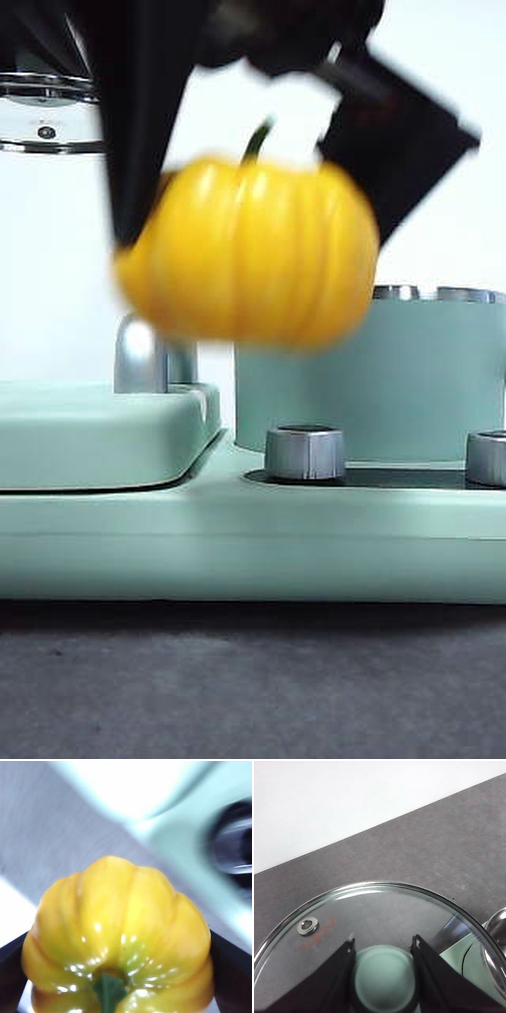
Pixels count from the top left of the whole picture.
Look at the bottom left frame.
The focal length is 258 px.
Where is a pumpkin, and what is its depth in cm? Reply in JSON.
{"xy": [117, 936], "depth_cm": 8.3}
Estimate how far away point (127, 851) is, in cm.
24.3
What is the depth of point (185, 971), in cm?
8.5
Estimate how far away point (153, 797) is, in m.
0.150
